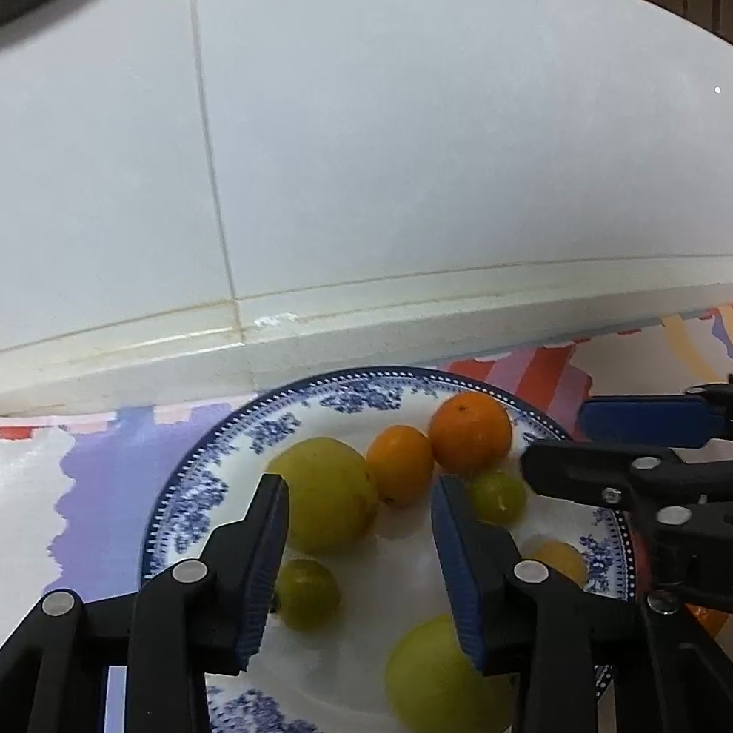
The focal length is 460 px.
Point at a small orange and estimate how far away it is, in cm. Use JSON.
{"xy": [469, 431], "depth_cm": 20.3}
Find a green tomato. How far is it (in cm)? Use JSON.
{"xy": [305, 588], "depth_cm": 15.5}
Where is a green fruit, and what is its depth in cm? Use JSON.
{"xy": [437, 691], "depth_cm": 10.6}
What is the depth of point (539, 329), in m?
0.28
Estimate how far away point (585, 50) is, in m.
0.18
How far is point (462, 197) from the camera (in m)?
0.23
